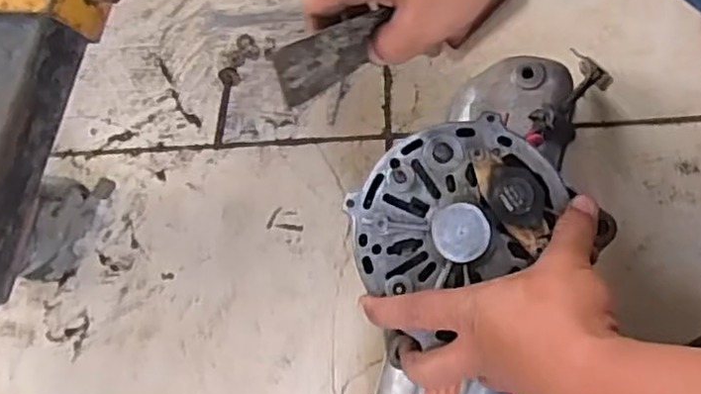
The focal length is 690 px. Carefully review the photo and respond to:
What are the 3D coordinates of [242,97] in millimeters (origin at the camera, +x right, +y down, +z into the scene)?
(-107, -104, 716)

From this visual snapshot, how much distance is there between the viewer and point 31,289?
729 millimetres

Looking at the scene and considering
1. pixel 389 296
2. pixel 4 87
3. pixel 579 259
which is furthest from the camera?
pixel 4 87

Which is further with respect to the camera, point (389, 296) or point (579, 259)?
point (389, 296)

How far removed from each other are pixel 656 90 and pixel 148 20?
0.532 m

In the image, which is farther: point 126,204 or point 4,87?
point 126,204

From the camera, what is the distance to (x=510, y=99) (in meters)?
0.588

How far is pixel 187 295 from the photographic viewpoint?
0.701 meters

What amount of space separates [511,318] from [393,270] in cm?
9.8

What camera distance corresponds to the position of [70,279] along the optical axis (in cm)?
72.3

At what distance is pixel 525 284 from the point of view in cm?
35.9

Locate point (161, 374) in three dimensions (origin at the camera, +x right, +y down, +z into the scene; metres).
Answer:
(-0.168, 0.159, 0.693)

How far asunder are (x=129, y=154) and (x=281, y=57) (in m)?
0.400

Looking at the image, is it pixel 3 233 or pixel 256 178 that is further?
pixel 256 178

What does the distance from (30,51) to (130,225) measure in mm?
204

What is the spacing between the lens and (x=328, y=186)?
688 millimetres

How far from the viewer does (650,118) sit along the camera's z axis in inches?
25.06

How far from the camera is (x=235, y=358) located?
68.1cm

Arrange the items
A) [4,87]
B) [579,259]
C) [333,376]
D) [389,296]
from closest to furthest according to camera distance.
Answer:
[579,259] → [389,296] → [4,87] → [333,376]

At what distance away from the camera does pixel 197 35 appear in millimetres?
732

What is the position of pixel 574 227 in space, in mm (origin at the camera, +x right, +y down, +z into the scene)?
(128, 17, 381)

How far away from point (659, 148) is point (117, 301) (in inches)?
21.30

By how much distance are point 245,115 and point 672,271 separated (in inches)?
17.32
